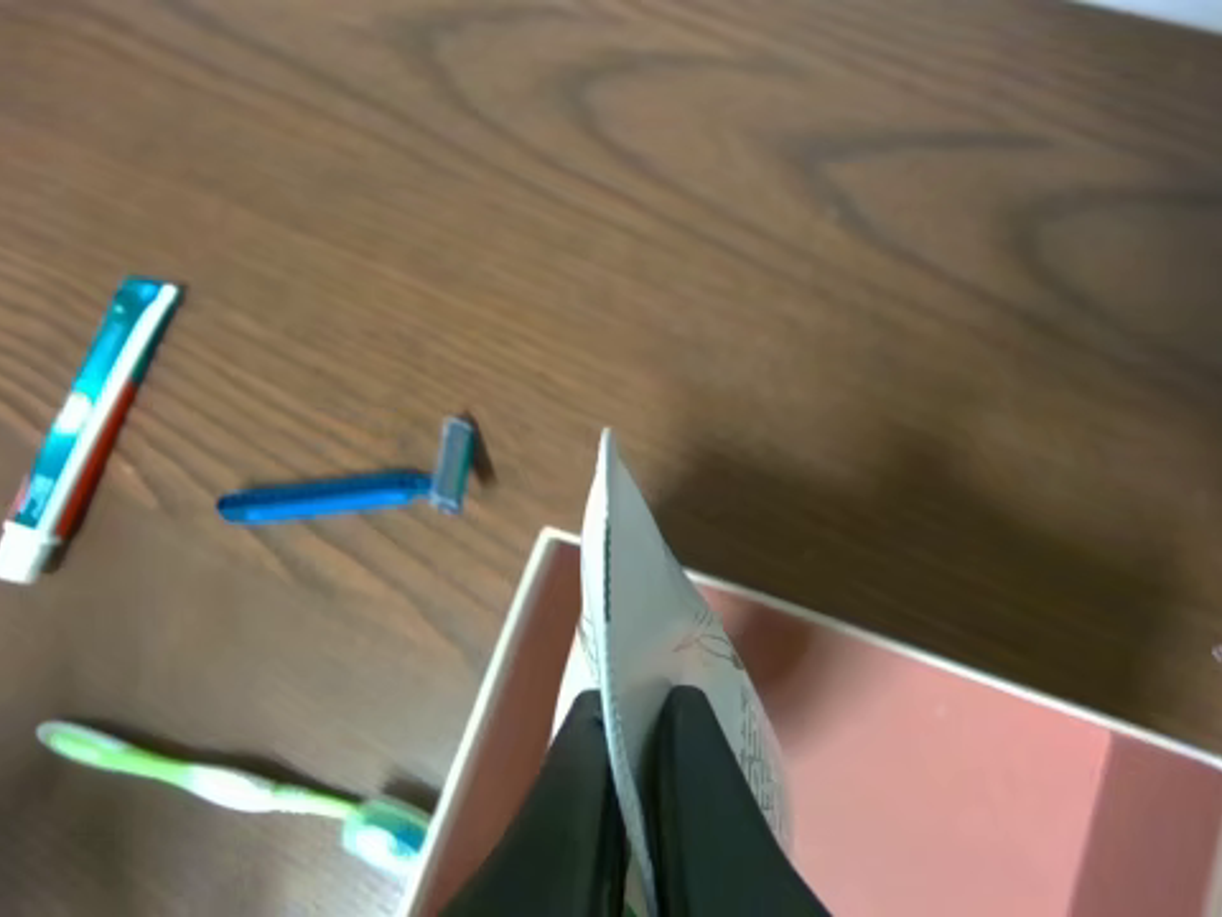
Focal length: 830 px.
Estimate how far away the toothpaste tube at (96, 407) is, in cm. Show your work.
Physical size ≈ 14.4 cm
Edge pixels: (12, 579), (158, 282)
Apparent size = sqrt((158 - 12)^2 + (579 - 282)^2) = 331 px
Depth = focal length * physical size / apparent size = 830 * 14.4 / 331 = 36.1 cm
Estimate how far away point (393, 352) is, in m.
0.361
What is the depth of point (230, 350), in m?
0.376
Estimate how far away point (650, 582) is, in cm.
9.9
